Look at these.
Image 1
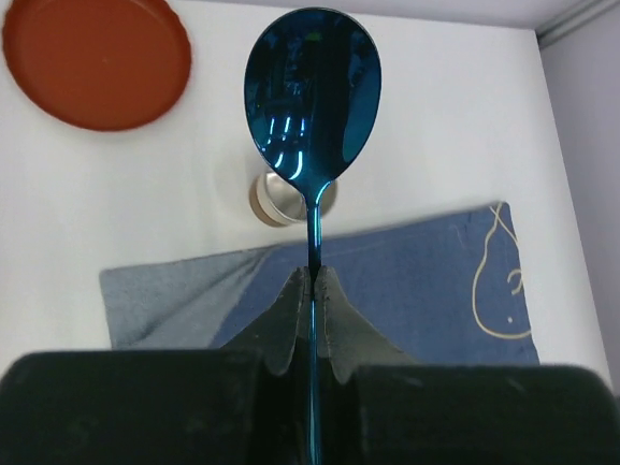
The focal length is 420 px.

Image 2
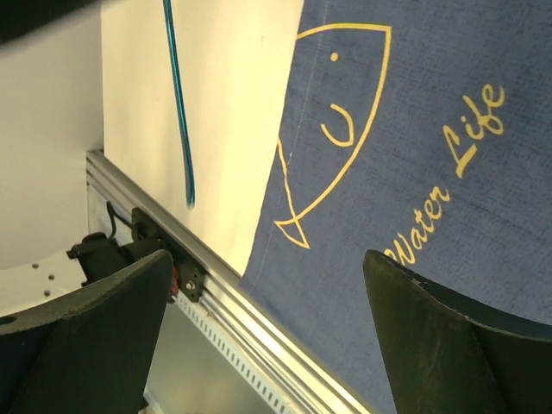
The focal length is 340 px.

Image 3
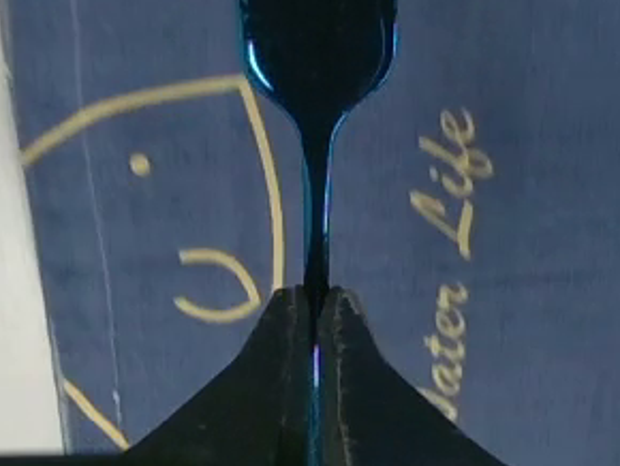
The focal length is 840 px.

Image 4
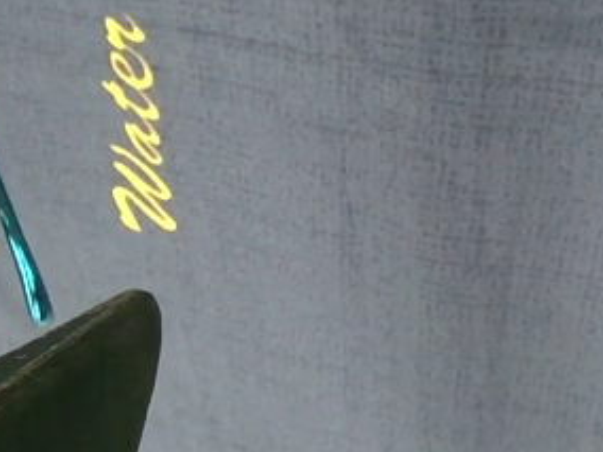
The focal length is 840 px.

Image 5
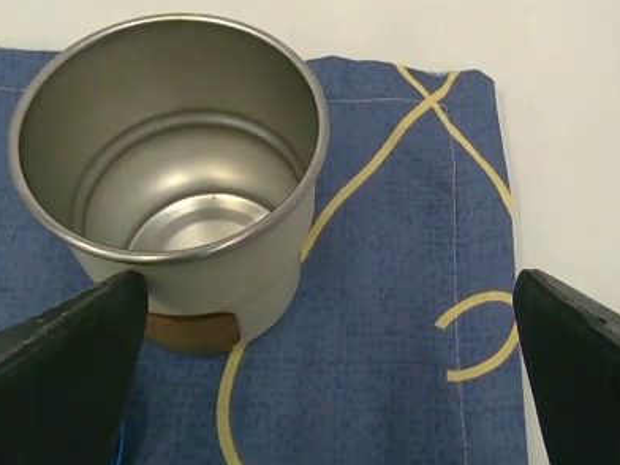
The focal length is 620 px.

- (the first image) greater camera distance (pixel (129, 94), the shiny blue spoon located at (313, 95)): Pixel (129, 94).
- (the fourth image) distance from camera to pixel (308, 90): 24.9 cm.
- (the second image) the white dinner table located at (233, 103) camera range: 37.0 cm.
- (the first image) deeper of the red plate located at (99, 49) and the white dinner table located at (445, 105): The white dinner table.
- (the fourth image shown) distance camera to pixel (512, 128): 22.7 cm.
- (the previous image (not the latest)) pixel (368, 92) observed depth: 24.1 cm.
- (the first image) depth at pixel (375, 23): 57.3 cm.
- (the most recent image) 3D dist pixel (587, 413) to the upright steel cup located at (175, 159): 13.9 cm.
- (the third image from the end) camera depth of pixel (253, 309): 33.3 cm.
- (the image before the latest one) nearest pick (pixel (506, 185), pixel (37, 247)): Pixel (506, 185).
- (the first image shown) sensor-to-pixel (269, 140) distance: 12.7 cm.
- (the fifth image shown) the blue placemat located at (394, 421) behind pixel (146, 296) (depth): 4.7 cm.
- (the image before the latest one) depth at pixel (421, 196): 25.2 cm.
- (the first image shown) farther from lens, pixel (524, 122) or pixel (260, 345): Pixel (524, 122).
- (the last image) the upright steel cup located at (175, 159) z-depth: 19.7 cm.
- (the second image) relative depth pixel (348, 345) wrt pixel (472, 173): 10.9 cm.
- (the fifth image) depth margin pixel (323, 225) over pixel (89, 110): 6.0 cm.
